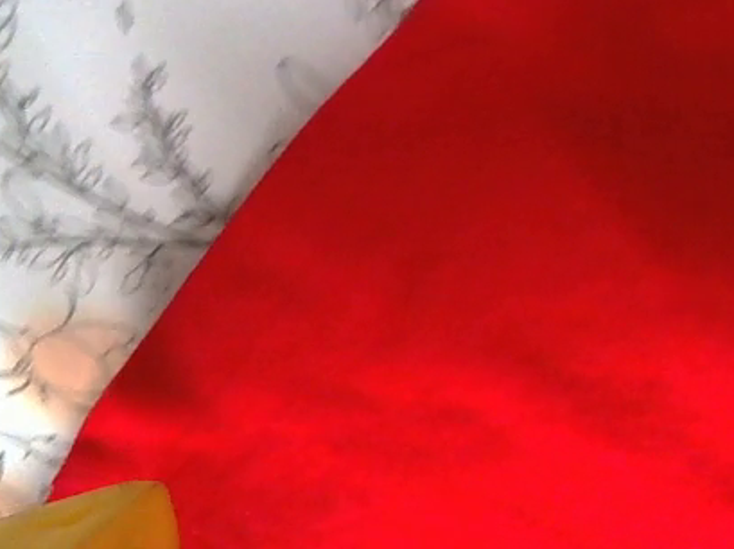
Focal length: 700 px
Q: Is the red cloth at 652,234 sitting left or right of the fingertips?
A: right
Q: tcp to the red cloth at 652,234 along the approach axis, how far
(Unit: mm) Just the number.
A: 38
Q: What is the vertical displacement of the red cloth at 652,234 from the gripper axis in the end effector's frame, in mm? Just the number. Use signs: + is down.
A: -23
